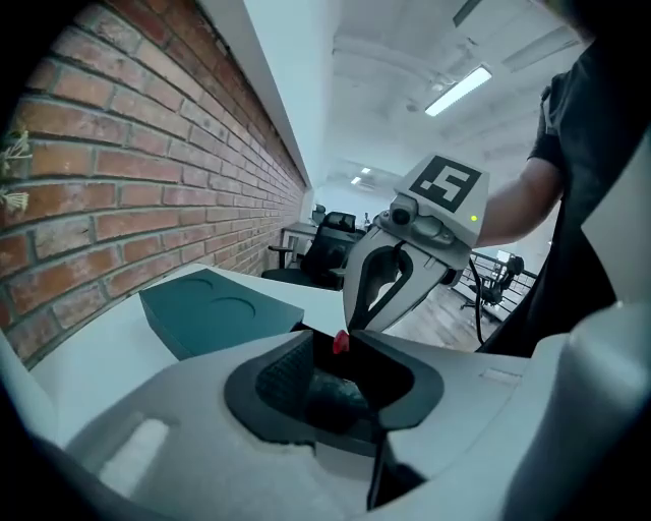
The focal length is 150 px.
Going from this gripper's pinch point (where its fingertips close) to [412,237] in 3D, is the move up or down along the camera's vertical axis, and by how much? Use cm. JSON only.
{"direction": "up", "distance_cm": 7.2}

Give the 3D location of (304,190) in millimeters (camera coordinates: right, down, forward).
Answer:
(-429, -1214, 2692)

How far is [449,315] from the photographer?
2.122 m

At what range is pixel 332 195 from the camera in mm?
3983

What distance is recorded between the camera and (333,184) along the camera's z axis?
3.871 m

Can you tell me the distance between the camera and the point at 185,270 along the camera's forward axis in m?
0.373

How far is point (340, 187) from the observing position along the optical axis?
388.5 cm

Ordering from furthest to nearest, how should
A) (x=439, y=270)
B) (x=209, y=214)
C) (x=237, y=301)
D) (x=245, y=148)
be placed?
1. (x=245, y=148)
2. (x=209, y=214)
3. (x=237, y=301)
4. (x=439, y=270)

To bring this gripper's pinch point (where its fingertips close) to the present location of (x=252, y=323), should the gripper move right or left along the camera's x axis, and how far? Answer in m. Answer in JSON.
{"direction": "left", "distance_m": 0.109}

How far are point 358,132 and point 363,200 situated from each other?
1806 millimetres

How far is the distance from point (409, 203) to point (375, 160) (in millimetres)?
3129

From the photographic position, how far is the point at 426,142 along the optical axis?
213.5 centimetres

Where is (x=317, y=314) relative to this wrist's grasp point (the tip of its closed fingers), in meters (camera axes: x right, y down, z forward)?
(-0.031, 0.083, 0.233)

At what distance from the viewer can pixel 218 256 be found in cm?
56.8

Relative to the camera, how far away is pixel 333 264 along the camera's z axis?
1.496 m

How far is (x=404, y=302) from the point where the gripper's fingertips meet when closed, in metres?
0.062

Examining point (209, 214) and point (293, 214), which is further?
point (293, 214)

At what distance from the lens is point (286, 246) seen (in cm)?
172.2

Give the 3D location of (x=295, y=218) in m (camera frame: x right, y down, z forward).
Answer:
(-0.521, -0.615, 2.401)

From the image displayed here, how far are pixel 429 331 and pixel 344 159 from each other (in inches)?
124.64

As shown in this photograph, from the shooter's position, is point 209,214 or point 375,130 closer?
point 209,214

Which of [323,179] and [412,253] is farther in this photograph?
[323,179]

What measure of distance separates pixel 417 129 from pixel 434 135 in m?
0.328

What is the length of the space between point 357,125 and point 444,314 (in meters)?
3.615

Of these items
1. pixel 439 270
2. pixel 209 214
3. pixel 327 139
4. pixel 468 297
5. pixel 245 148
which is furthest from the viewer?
pixel 468 297

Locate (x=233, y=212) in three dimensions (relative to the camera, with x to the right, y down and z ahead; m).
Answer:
(-0.432, -0.203, 0.625)

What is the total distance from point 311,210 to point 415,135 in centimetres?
243.7
